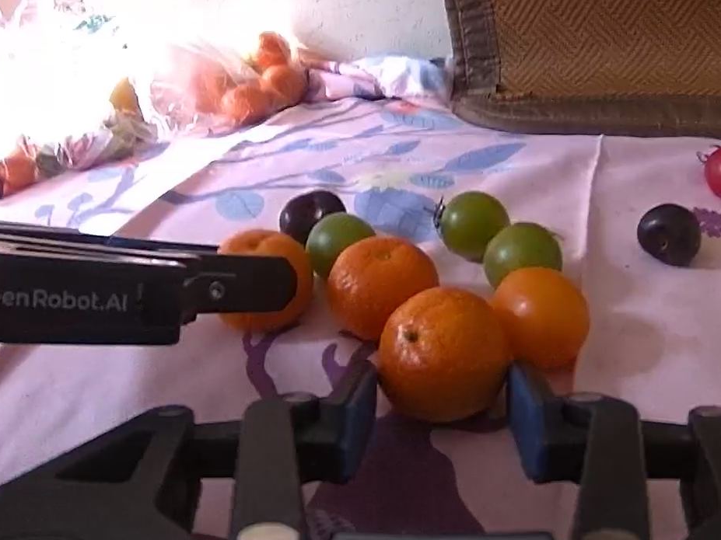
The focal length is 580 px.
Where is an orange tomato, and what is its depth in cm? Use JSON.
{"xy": [540, 308], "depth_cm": 16.5}
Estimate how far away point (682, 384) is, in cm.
16.1
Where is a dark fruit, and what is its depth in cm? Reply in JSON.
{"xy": [670, 234], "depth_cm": 20.6}
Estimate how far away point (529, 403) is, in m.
0.106
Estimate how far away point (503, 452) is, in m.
0.150
